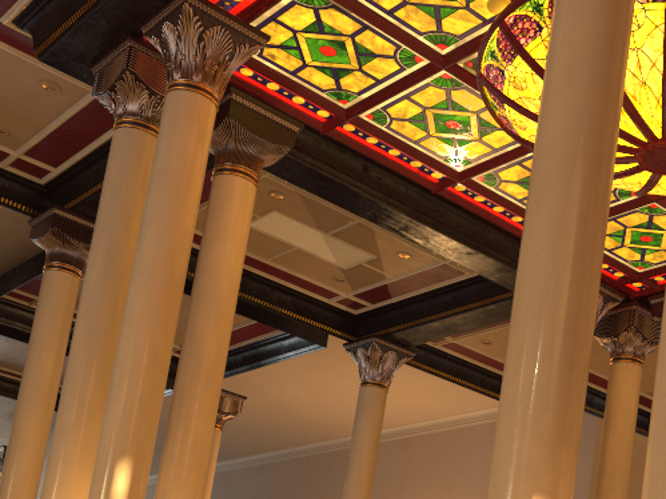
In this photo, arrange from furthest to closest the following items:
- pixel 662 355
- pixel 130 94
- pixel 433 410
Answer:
pixel 433 410 → pixel 130 94 → pixel 662 355

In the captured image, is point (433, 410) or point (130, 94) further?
point (433, 410)

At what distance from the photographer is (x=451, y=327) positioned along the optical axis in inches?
538

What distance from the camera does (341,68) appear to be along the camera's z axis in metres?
9.74

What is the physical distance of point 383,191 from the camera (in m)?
11.0

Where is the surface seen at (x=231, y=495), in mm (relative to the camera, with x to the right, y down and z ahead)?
(-2094, 4888, 23692)

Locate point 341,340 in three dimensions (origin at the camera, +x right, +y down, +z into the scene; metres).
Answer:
(0.08, 1.20, 16.08)

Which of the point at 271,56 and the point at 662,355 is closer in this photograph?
the point at 662,355

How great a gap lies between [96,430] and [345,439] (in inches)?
501

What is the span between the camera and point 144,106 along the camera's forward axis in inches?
370

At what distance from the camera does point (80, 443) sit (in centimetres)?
844

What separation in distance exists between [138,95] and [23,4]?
3.79 ft

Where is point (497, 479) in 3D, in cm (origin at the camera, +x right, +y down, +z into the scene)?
(63, 87, 447)

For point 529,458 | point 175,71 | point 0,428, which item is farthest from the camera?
point 0,428

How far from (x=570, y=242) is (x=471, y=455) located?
533 inches

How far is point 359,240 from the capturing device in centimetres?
1268

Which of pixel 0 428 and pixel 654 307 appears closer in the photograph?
pixel 654 307

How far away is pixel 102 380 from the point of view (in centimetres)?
865

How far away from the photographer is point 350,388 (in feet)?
59.3

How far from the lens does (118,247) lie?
900 cm

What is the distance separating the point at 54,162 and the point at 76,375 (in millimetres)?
4115

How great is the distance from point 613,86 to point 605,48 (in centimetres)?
16

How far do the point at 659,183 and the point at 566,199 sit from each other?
15.5 ft
